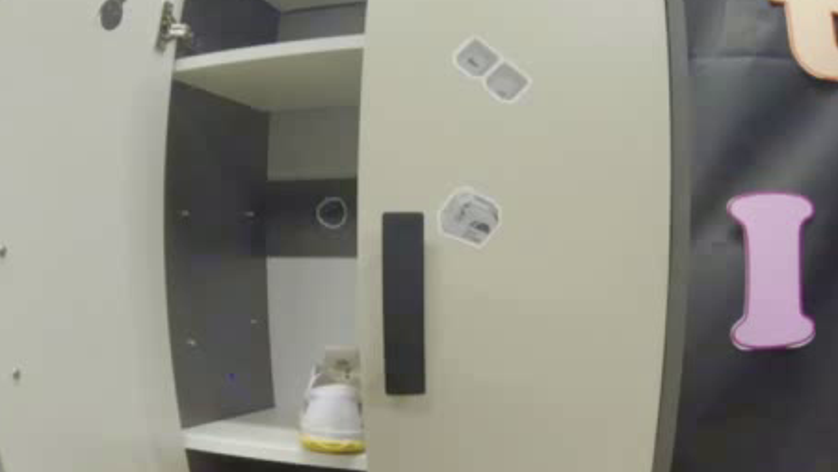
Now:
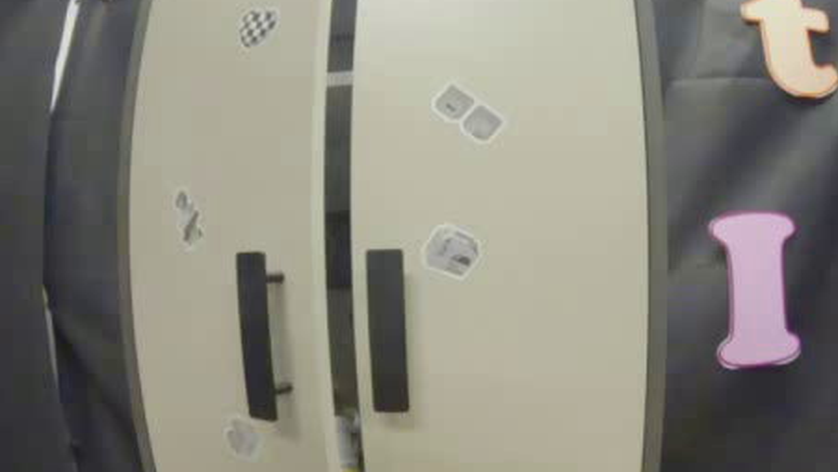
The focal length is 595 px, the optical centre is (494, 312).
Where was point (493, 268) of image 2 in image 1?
[511, 236]
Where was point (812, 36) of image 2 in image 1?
[837, 19]
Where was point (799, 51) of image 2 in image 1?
[824, 34]
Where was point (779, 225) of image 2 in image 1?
[798, 207]
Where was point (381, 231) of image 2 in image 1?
[398, 193]
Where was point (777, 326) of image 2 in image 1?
[792, 309]
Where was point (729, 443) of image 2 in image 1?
[738, 428]
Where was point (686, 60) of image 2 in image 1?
[709, 38]
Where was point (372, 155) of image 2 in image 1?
[390, 117]
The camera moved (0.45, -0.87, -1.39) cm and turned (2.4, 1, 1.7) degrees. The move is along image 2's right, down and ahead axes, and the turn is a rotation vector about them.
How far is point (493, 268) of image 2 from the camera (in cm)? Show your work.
In image 1: (511, 236)
Lens distortion: too large to triangulate
Estimated depth ≈ 48.4 cm
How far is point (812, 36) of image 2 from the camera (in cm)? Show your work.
In image 1: (837, 19)
Lens distortion: too large to triangulate
Estimated depth ≈ 96.0 cm
